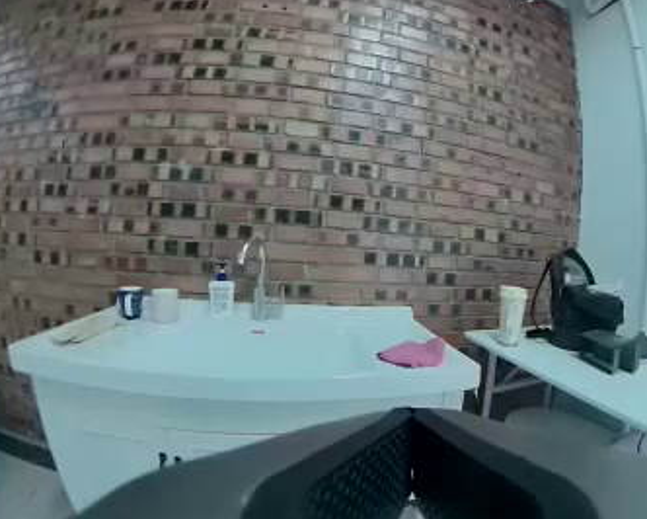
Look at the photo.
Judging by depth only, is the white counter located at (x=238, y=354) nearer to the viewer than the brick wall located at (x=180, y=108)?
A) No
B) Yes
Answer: B)
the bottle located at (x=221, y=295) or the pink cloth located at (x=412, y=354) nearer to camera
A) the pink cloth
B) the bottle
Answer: A)
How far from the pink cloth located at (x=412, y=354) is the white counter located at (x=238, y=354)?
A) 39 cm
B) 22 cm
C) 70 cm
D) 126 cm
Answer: A)
